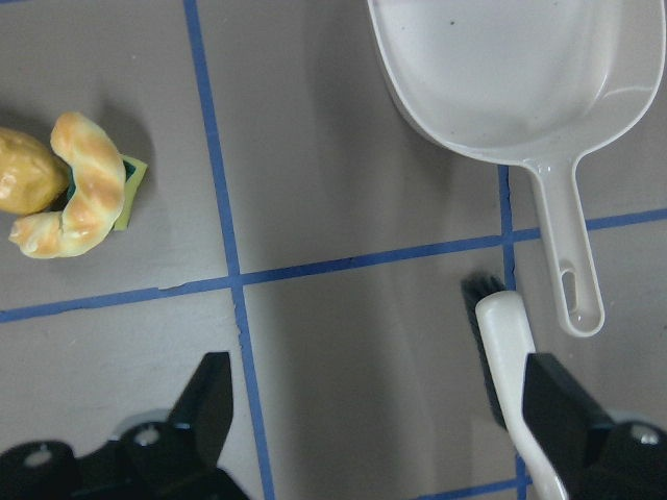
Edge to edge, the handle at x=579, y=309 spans 3.2 cm.
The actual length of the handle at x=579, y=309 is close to 12.7 cm.
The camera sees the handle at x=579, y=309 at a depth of 35.3 cm.
